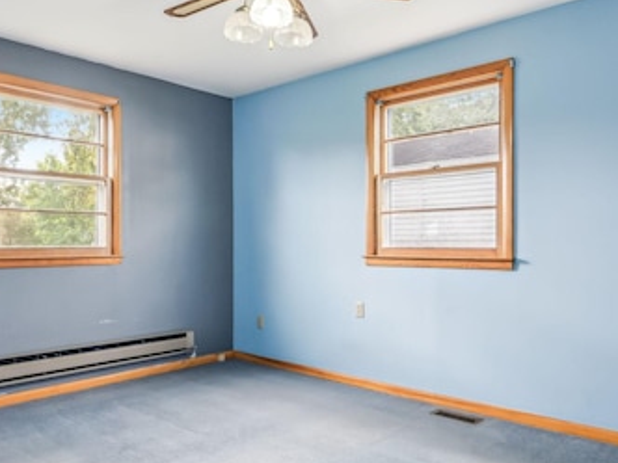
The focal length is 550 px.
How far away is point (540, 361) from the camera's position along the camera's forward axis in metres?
3.53

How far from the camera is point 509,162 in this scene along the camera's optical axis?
12.1ft

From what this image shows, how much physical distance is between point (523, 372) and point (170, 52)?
333 cm

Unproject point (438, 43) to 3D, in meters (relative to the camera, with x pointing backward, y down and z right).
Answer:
(-4.05, -1.33, 0.90)

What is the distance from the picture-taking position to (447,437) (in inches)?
128

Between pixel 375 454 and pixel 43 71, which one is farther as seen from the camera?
pixel 43 71

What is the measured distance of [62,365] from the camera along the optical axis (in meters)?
3.97

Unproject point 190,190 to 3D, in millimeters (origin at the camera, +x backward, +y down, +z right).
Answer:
(-5054, -375, -1107)

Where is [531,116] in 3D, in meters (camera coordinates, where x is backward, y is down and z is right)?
(-3.63, -0.72, 1.39)

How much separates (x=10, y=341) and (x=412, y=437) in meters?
2.80

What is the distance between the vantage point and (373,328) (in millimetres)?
4365

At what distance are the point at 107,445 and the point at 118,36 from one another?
2.67 m

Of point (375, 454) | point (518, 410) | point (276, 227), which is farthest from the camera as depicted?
point (276, 227)

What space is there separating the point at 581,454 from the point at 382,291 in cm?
172

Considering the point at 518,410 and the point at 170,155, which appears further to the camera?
the point at 170,155

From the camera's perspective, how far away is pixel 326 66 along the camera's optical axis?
456 centimetres

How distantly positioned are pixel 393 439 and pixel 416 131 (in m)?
2.24

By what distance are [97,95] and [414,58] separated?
2460 millimetres

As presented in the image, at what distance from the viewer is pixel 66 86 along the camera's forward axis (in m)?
4.11

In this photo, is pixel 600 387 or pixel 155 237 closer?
pixel 600 387

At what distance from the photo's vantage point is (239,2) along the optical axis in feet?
10.9

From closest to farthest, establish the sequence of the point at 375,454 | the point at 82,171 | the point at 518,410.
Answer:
the point at 375,454
the point at 518,410
the point at 82,171

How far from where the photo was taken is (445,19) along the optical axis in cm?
367
